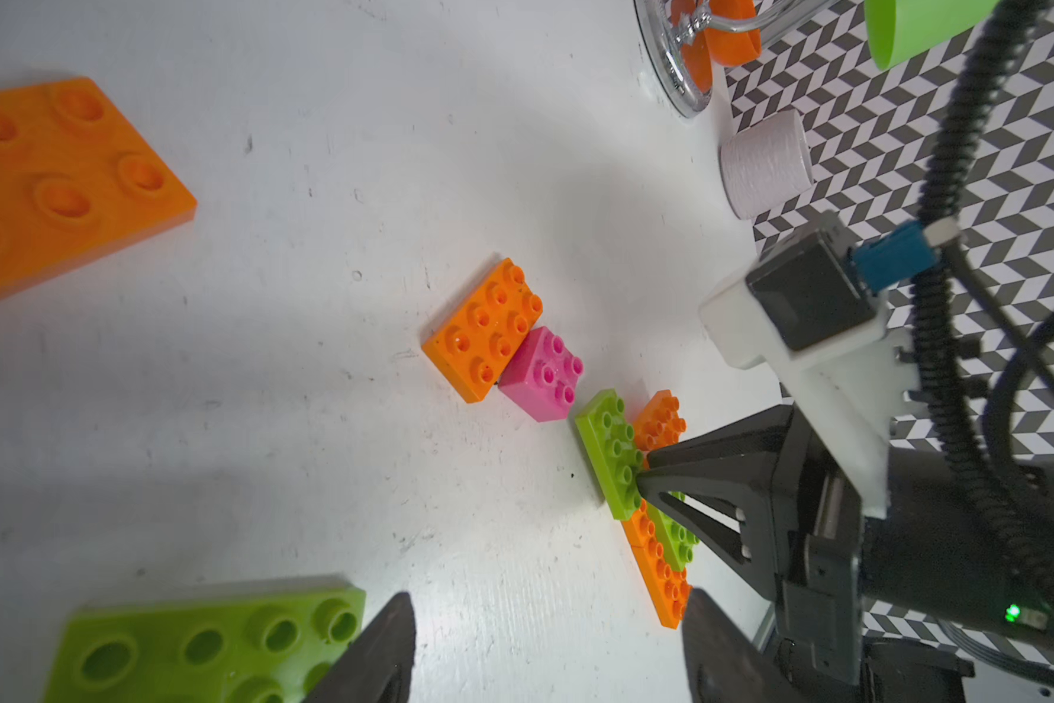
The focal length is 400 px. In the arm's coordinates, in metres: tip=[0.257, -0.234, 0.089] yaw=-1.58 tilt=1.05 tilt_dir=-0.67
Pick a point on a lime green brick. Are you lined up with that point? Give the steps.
Lime green brick: at (193, 644)
Going straight down, the gripper lands at: (385, 562)
Error right in the picture ≈ -0.053 m
Error up in the picture ≈ -0.011 m
Picture right, in the arm's axes = (cos(yaw), sin(yaw)) = (cos(-1.58), sin(-1.58)) = (-0.009, -1.000)
Picture up, in the arm's axes = (-sin(yaw), cos(yaw)) = (1.000, -0.009)
Move = error right · picture right + error up · picture up = -0.053 · (-0.009, -1.000) + (-0.011) · (1.000, -0.009) = (-0.011, 0.053) m
Goal = tip + move = (0.257, -0.234) + (-0.011, 0.053) = (0.246, -0.181) m
Distance to move = √((-0.011)² + 0.053²) = 0.054 m
Lined up (within 0.02 m)? 0.054 ≥ 0.02, so no
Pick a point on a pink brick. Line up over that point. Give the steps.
Pink brick: at (543, 373)
Going straight down, the gripper lands at: (385, 562)
Error right in the picture ≈ 0.058 m
Error up in the picture ≈ 0.072 m
Picture right, in the arm's axes = (cos(yaw), sin(yaw)) = (cos(-1.58), sin(-1.58)) = (-0.009, -1.000)
Picture up, in the arm's axes = (-sin(yaw), cos(yaw)) = (1.000, -0.009)
Move = error right · picture right + error up · picture up = 0.058 · (-0.009, -1.000) + 0.072 · (1.000, -0.009) = (0.071, -0.059) m
Goal = tip + move = (0.257, -0.234) + (0.071, -0.059) = (0.328, -0.293) m
Distance to move = √(0.071² + (-0.059)²) = 0.092 m
Lined up already (within 0.02 m)? 0.092 ≥ 0.02, so no
